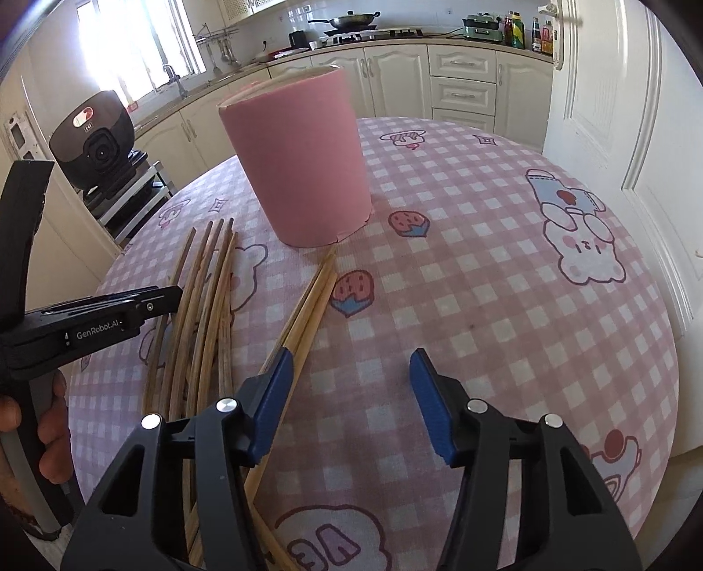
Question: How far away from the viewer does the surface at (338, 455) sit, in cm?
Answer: 10.3 cm

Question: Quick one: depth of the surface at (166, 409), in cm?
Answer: 12.0 cm

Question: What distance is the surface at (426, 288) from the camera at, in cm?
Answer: 14.8 cm

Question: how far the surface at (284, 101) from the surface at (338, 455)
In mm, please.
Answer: 165 mm

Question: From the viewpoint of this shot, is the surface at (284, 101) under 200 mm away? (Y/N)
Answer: Y

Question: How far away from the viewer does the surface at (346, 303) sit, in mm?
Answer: 152 mm

